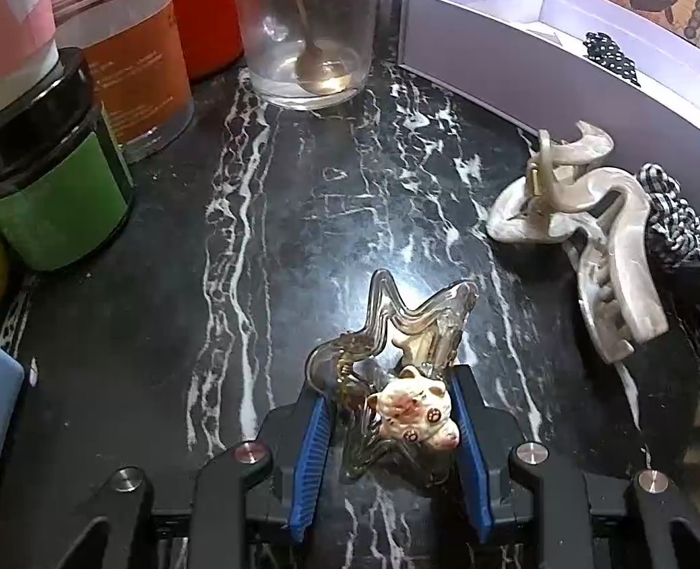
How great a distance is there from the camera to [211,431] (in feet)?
0.40

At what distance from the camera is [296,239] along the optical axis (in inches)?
6.58

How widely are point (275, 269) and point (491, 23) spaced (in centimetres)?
17.5

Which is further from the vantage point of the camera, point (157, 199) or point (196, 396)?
point (157, 199)

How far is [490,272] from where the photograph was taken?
157mm

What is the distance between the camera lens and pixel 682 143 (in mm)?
143

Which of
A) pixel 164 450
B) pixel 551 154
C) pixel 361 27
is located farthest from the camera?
pixel 361 27

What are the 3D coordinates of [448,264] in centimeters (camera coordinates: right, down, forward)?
(3.9, -0.8, 15.9)

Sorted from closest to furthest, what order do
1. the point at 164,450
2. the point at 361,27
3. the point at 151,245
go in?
the point at 164,450 → the point at 151,245 → the point at 361,27

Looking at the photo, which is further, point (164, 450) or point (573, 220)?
point (573, 220)

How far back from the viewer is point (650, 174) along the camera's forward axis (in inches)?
5.92

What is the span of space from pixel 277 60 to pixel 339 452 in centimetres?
18.5

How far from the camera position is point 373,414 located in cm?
10.2

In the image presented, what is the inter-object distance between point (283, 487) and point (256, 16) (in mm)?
200

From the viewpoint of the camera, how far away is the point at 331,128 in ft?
0.69

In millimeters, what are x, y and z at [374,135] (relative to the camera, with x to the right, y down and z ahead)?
(12, -78, 208)

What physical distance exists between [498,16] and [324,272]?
0.958ft

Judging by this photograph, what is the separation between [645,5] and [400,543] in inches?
18.67

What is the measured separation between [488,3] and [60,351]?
1.194 ft

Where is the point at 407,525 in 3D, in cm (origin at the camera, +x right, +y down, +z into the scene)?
(1.5, 7.1, 10.5)

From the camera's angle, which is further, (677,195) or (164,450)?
(677,195)

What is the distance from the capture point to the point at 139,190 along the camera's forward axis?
186mm

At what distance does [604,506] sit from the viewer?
62 mm
